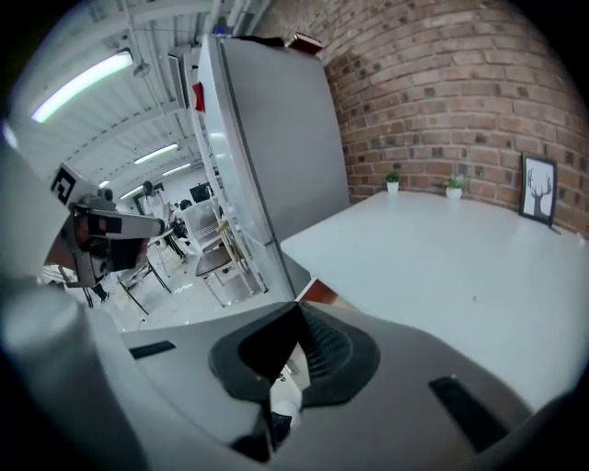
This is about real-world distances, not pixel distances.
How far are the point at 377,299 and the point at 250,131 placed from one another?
541mm

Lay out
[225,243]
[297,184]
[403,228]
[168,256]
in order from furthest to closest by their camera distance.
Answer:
[168,256]
[225,243]
[297,184]
[403,228]

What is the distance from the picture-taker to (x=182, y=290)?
1.50 meters

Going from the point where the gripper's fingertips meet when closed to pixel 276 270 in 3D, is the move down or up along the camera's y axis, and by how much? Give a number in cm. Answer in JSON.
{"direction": "down", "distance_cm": 9.5}

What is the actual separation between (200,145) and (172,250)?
8.193ft

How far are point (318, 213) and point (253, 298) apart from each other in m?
1.03

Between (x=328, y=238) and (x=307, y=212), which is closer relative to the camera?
(x=328, y=238)

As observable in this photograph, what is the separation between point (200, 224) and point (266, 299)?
1052 mm

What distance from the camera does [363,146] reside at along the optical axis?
59.6 cm

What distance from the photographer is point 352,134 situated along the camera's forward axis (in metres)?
0.60

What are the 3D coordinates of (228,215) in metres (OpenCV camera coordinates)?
(-0.470, -0.132, 0.889)

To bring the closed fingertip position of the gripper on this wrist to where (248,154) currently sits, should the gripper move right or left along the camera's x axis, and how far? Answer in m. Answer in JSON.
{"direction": "left", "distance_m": 0.149}

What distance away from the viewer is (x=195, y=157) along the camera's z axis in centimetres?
388.2

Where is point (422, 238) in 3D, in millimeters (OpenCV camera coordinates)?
(269, 8, 241)

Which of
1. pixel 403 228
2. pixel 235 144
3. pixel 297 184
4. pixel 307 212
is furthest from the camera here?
pixel 307 212

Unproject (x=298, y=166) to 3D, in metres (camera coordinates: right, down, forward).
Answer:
(0.004, -0.266, 0.513)

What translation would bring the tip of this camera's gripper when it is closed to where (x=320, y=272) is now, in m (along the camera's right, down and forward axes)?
(0.048, 0.015, 0.138)

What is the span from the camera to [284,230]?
546 millimetres

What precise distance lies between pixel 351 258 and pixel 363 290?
0.262ft

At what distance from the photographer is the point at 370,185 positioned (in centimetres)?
66.8

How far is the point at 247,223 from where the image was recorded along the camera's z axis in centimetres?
58.6

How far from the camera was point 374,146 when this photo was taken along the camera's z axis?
21.76 inches

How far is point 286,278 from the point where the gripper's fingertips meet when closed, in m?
0.51

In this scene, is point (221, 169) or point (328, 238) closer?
point (328, 238)

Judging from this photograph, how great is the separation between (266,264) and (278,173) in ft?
1.30

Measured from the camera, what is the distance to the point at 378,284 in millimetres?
188

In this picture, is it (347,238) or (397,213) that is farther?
(397,213)
